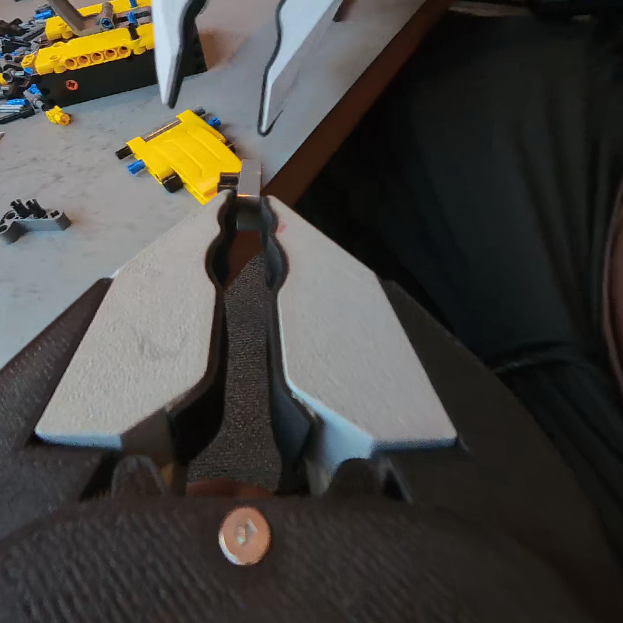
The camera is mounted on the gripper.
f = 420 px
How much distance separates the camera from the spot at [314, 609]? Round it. It's roughly 2 in from the lens.
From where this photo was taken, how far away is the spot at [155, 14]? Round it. The spot at [155, 14] sits about 6 in away.
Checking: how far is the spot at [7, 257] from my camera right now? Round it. 7 in.
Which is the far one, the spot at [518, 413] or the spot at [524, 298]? I think the spot at [524, 298].
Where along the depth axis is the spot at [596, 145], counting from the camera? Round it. 11 in from the camera.
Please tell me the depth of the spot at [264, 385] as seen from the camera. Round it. I'd say 15 in.
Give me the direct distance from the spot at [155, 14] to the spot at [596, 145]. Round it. ~10 in
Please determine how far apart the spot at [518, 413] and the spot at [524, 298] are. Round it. That's roughly 8 in.
